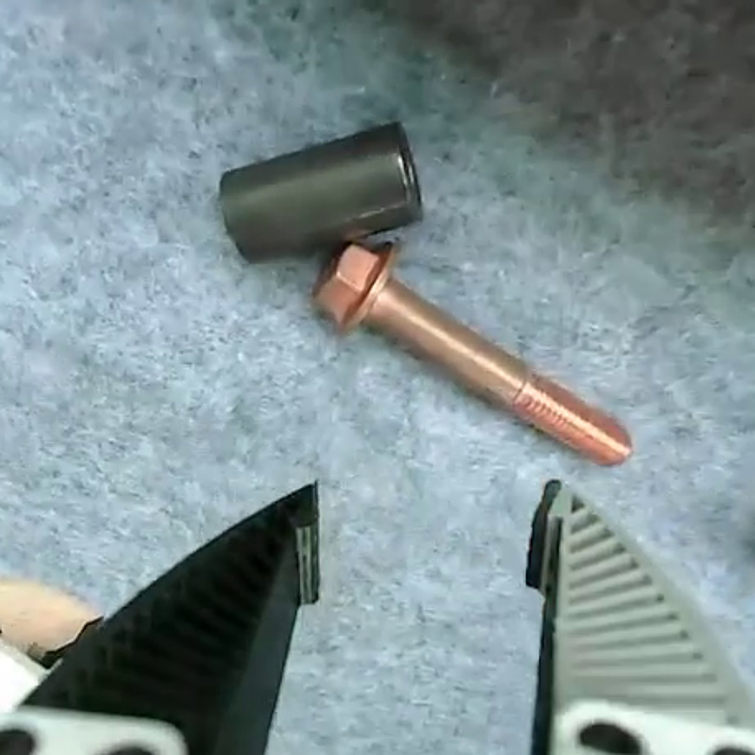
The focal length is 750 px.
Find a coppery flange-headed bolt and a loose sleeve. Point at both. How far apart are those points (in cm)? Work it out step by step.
Coppery flange-headed bolt: pixel (462, 347), depth ≈ 14.8 cm
Loose sleeve: pixel (322, 188), depth ≈ 13.2 cm
Difference across the image ≈ 3.8 cm
Depth difference = 14.8 - 13.2 = 1.6 cm
Total distance = √(difference across the image² + depth difference²) = √(3.8² + 1.6²) = 4.1 cm
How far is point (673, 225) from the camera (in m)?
0.133
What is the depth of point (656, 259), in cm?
13.7
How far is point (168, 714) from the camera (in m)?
0.080
